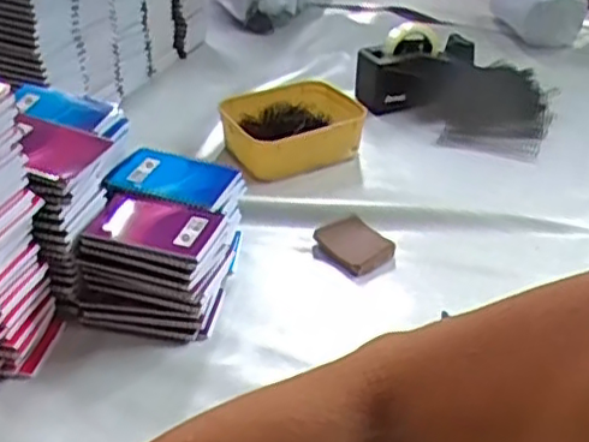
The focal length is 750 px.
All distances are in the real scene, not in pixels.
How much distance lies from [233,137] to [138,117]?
11.20 inches

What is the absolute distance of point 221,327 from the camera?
82.3 cm

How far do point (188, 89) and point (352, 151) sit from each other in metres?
0.419

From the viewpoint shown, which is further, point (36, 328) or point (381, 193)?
point (381, 193)

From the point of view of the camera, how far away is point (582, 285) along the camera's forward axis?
0.204 meters

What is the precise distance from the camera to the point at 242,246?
0.955 meters

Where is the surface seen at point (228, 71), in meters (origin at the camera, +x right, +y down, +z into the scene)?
(-0.130, -0.297, 1.487)

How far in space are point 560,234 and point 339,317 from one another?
0.342m

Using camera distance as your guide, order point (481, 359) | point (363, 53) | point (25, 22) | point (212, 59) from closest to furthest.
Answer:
point (481, 359), point (25, 22), point (363, 53), point (212, 59)

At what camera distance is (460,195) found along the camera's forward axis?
1.115 meters

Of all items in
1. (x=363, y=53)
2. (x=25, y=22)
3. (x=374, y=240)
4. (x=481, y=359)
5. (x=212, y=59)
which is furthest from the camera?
(x=212, y=59)

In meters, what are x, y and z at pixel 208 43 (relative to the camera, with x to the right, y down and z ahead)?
(-0.174, -0.358, 1.512)

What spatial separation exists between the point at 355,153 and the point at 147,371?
0.537 m

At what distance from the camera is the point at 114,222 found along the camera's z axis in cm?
87.5

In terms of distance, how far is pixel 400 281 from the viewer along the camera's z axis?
2.963 feet

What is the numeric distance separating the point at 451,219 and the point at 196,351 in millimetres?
404

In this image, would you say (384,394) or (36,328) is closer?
(384,394)

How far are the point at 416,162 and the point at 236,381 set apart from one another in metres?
0.541

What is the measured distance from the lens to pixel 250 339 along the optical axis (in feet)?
2.643

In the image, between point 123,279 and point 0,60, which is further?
point 0,60

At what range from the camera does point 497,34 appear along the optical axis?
1.594 m

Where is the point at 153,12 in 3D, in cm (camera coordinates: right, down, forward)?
(-25.7, -37.9, 136.3)

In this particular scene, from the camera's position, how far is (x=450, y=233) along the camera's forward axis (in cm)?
96.5
